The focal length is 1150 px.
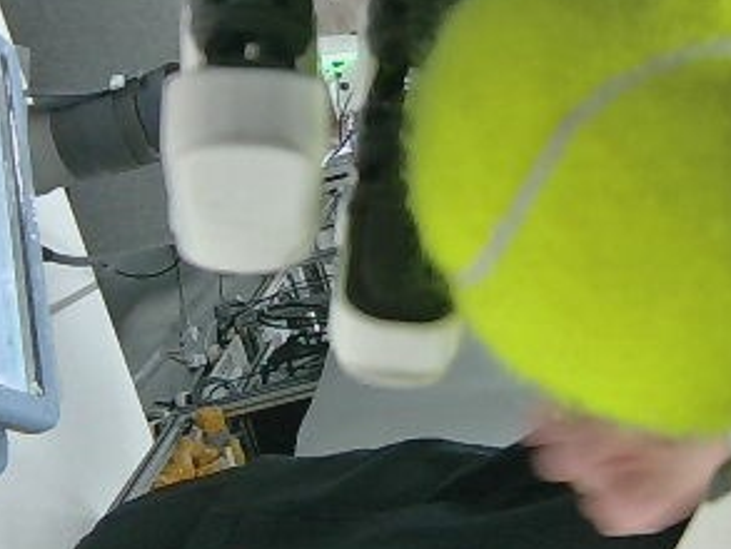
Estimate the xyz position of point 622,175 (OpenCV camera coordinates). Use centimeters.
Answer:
(2.4, -0.9, 10.5)

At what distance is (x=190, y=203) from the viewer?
5.41 inches

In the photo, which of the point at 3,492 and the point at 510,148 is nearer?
the point at 510,148

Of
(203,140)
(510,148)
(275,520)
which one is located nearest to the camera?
(510,148)

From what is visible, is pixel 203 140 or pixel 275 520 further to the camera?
pixel 275 520

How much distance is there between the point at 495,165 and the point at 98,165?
38.76 inches

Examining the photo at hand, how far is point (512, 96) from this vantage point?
109 mm

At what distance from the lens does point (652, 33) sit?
0.335 ft

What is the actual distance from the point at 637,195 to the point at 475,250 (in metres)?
0.021

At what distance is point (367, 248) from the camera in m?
0.160

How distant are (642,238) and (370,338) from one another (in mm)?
66

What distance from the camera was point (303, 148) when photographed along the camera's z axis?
0.445 ft

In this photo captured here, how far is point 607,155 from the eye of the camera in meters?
0.105

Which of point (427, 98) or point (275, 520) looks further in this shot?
point (275, 520)

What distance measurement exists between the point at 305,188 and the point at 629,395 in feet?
0.157

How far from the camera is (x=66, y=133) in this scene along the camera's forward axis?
103.8 cm

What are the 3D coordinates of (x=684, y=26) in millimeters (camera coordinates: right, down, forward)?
(29, -22, 101)

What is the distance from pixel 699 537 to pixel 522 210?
43 mm

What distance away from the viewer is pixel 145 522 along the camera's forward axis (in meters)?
1.034

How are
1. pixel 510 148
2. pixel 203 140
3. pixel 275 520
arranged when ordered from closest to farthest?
pixel 510 148
pixel 203 140
pixel 275 520

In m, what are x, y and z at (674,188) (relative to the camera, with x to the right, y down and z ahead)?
(0.028, -0.008, 0.104)

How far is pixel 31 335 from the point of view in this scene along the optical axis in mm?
827
